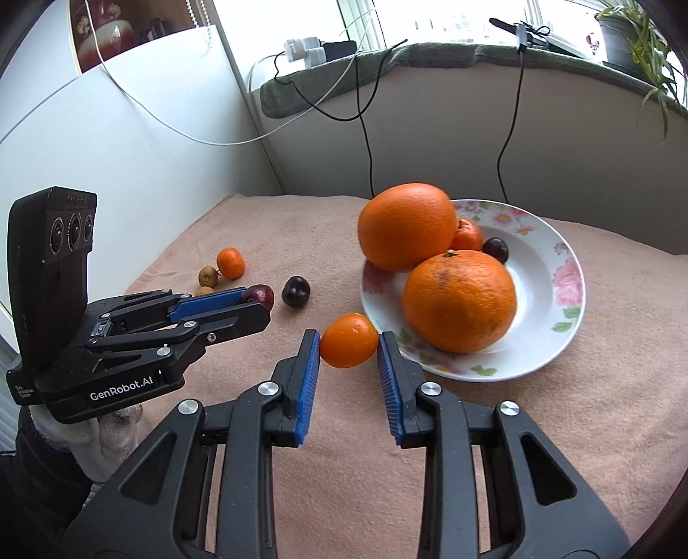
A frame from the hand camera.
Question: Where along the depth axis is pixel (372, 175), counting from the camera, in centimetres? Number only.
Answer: 46.5

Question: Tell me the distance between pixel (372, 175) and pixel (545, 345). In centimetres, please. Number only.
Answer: 41.3

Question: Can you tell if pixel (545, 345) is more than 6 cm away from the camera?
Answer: yes

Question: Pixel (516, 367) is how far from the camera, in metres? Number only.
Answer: 0.120

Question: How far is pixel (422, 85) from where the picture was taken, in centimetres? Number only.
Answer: 30.7

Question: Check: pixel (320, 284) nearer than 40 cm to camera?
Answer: yes

